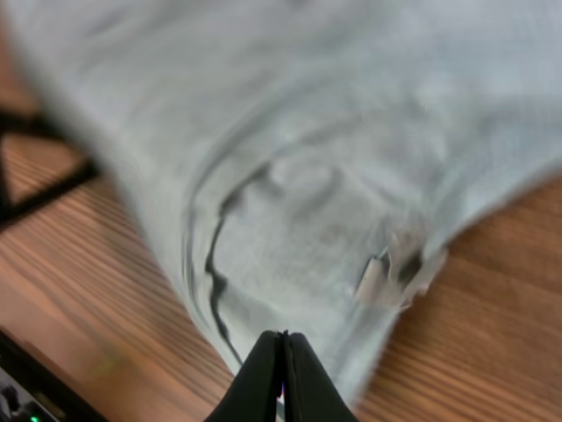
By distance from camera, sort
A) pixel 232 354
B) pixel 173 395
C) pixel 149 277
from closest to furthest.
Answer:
pixel 232 354 < pixel 149 277 < pixel 173 395

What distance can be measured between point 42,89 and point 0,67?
54 mm

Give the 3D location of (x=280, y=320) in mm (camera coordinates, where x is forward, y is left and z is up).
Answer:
(193, 0, -56)

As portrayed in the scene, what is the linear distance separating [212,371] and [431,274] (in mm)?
160

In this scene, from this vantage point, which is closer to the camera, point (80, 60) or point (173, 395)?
point (80, 60)

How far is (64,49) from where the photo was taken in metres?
0.23

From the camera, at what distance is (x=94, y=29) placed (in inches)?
8.28

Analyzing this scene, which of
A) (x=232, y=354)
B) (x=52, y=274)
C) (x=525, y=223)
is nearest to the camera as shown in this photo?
(x=525, y=223)

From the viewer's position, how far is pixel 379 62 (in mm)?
136

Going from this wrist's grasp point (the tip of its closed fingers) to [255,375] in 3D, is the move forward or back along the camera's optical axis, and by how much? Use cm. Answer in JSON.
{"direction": "back", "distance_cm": 2.8}

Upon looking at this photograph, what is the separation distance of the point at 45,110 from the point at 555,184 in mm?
290

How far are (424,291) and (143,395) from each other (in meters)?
0.25

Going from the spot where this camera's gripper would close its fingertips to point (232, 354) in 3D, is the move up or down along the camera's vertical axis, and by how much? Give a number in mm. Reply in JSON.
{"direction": "down", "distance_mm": 48}

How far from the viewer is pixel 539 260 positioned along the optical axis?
0.421ft

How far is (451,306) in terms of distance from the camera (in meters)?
0.15

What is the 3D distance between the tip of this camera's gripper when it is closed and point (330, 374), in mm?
104

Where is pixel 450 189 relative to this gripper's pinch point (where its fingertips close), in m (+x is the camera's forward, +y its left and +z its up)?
(0.040, -0.060, 0.042)

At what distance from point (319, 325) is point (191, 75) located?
0.441 feet

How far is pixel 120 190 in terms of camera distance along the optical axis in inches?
9.40

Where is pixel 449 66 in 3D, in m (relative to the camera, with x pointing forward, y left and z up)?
(0.126, -0.056, 0.048)

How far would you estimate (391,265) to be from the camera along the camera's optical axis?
0.505ft

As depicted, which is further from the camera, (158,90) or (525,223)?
(158,90)

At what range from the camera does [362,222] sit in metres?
0.16

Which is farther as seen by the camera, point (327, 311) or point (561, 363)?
point (327, 311)

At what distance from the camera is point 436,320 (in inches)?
6.06

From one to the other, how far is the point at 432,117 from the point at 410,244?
48 millimetres

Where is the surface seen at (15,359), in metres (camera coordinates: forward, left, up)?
(0.399, 0.280, -0.157)
